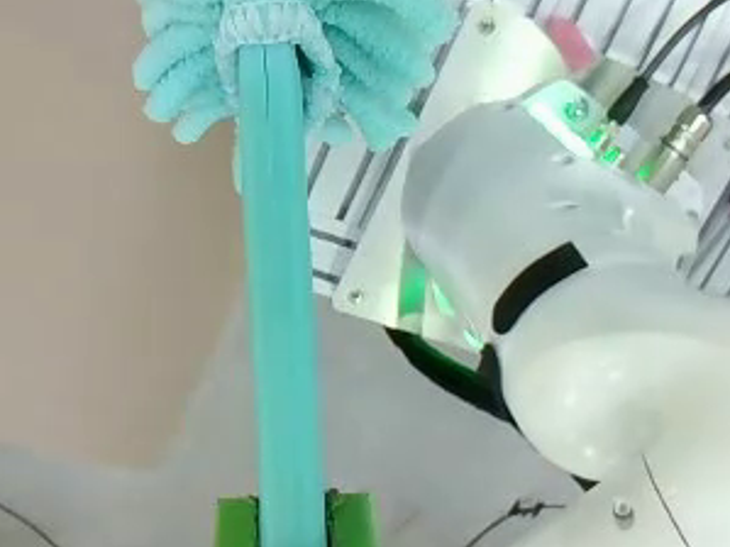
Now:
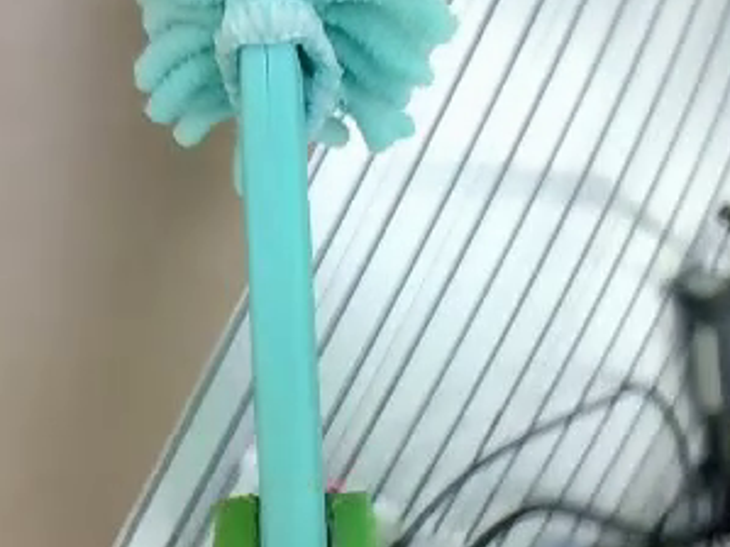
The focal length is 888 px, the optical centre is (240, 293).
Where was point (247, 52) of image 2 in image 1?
moved
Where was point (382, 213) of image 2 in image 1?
out of view
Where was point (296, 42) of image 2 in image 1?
moved
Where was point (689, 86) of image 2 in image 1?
out of view
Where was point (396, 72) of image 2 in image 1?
moved
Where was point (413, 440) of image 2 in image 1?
out of view
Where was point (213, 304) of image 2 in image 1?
out of view
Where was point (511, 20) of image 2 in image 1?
out of view
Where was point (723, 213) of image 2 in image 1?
out of view
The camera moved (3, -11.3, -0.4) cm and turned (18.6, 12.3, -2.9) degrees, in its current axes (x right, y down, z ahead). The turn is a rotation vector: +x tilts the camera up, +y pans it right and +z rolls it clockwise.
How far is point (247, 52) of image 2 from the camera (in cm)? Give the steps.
Same point in image 1: it moved, so can't triangulate
Depth by eye ≈ 12.4 cm
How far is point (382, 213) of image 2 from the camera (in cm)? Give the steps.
Same point in image 1: out of view, so can't triangulate
Depth by eye ≈ 57.1 cm
